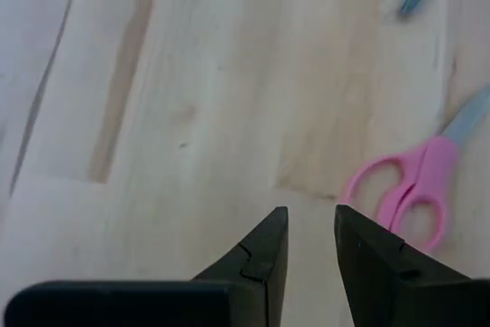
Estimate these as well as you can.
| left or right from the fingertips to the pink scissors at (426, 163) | right |
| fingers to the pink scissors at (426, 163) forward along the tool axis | 5.6 cm |
